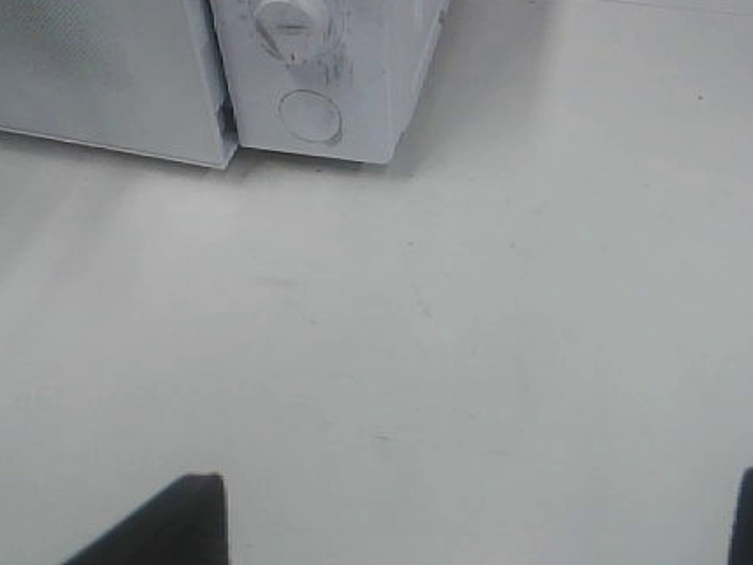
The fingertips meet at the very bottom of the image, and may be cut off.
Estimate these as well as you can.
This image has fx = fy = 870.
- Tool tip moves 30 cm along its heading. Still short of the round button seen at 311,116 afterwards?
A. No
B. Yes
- B. Yes
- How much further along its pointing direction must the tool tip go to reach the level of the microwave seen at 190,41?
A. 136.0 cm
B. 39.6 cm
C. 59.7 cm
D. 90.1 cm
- B. 39.6 cm
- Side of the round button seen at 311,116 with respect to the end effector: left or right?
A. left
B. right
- A. left
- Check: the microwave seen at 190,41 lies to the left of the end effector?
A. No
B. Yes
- B. Yes
